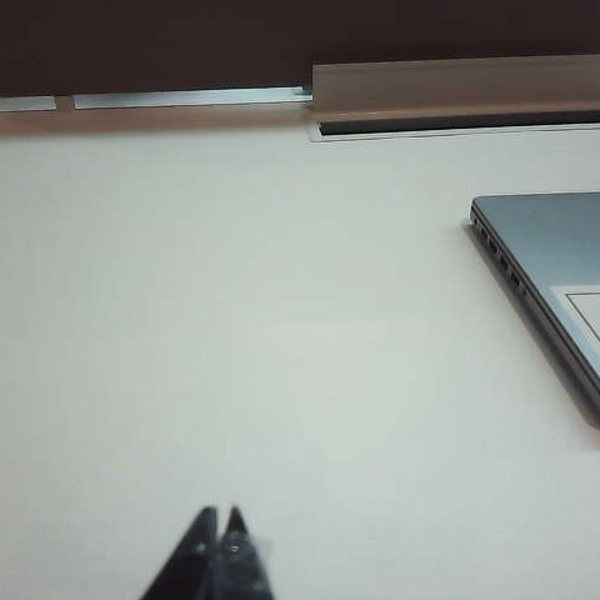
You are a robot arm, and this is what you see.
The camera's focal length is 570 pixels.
* **the laptop horizontal side vs hand:** right
* **the laptop ahead of fingertips along the gripper's axis:** 28.1 centimeters
